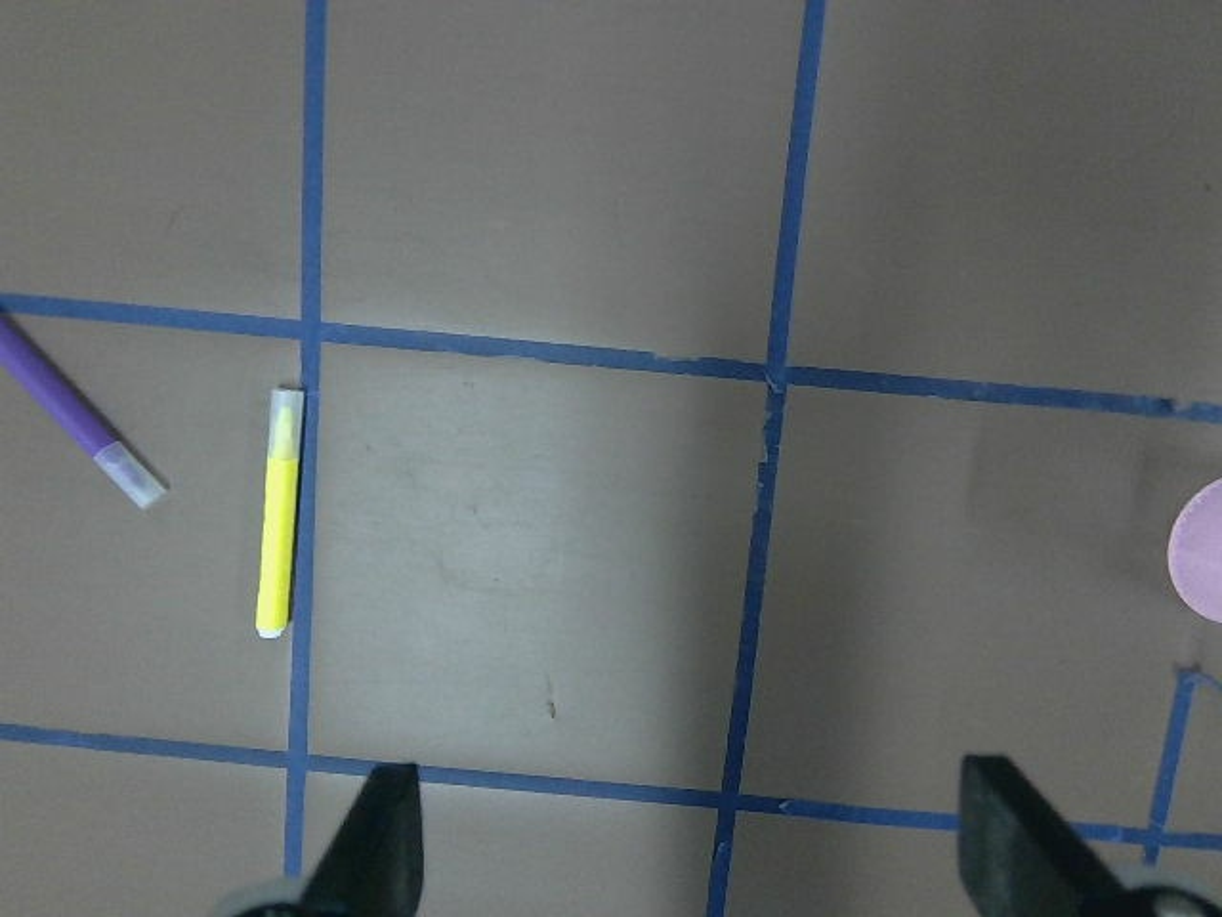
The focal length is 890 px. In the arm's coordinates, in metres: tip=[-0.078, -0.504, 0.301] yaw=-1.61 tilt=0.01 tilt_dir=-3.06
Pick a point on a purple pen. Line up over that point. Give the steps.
Purple pen: pixel (23, 362)
Where the gripper would land: (643, 499)
Offset right in the picture ≈ -0.316 m
Offset up in the picture ≈ 0.079 m
Picture right, in the arm's axes = (cos(yaw), sin(yaw)) = (cos(-1.61), sin(-1.61)) = (-0.039, -0.999)
Picture up, in the arm's axes = (-sin(yaw), cos(yaw)) = (0.999, -0.039)
Move = offset right * picture right + offset up * picture up = -0.316 * (-0.039, -0.999) + 0.079 * (0.999, -0.039) = (0.091, 0.313) m
New position = tip + move = (-0.078, -0.504) + (0.091, 0.313) = (0.013, -0.191) m
Distance to move = sqrt(0.091^2 + 0.313^2) = 0.326 m
Lined up already (within 0.02 m)? 0.326 >= 0.02, so no
